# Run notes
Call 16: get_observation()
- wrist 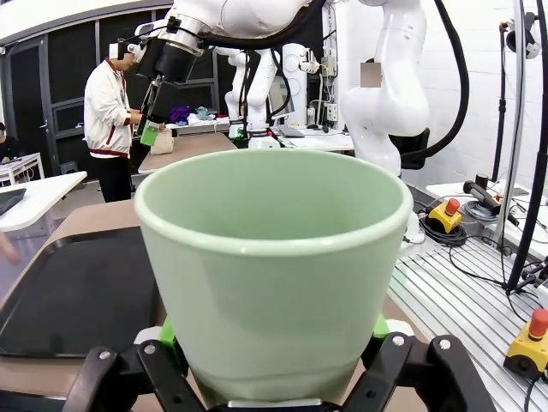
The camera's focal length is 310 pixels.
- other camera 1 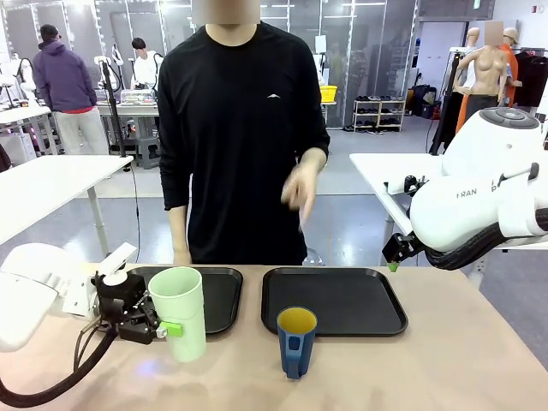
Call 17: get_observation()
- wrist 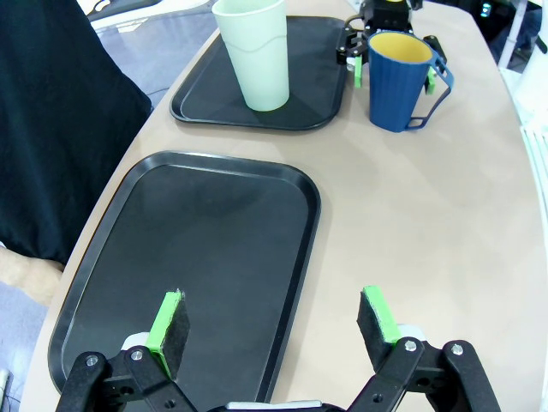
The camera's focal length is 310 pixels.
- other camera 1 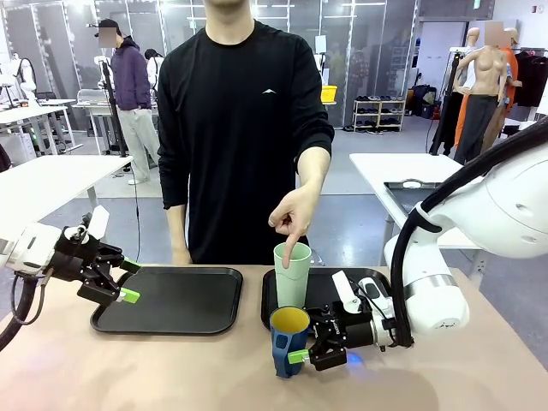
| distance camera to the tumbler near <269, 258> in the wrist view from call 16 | 6.1 cm. |
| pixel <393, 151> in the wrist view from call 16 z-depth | 70.6 cm. |
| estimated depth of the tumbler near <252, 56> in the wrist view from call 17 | 34.3 cm. |
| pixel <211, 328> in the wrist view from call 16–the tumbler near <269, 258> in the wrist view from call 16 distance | 2.9 cm. |
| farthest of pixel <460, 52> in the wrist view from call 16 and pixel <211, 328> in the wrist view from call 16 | Pixel <460, 52> in the wrist view from call 16. |
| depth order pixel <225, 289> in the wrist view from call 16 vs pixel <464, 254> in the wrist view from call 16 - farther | Pixel <464, 254> in the wrist view from call 16. |
